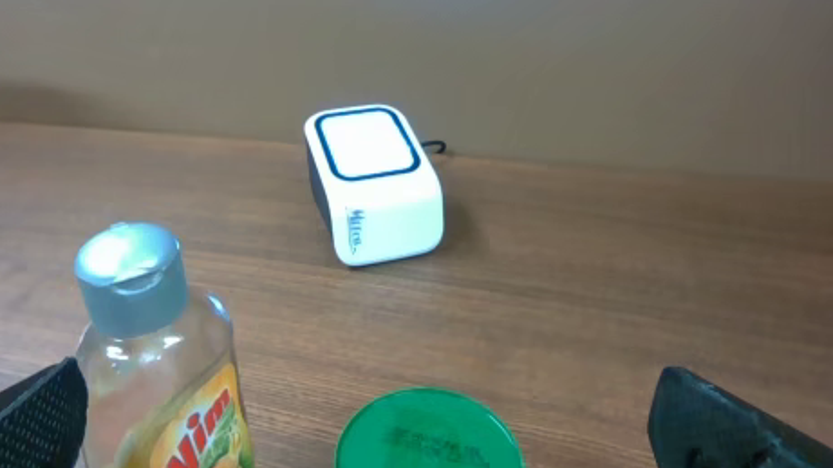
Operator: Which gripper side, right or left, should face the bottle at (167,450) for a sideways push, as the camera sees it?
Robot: Left.
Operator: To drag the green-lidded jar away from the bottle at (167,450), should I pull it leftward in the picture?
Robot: No.
